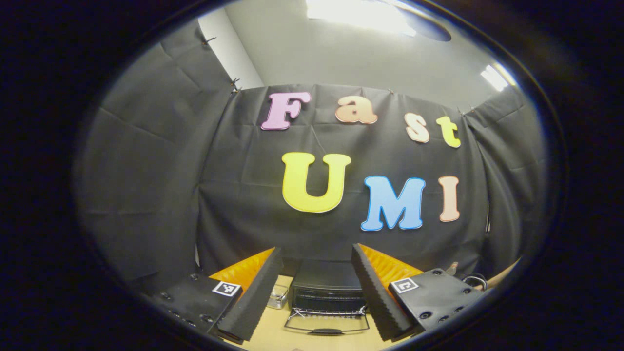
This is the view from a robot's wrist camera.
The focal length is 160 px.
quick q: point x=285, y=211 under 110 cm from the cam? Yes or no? yes
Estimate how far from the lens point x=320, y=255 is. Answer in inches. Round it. 26 in
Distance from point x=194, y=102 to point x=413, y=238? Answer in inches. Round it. 60 in
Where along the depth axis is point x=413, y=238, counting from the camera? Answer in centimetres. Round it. 63 cm
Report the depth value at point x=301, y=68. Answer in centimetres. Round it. 181 cm
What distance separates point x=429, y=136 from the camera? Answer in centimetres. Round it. 76 cm
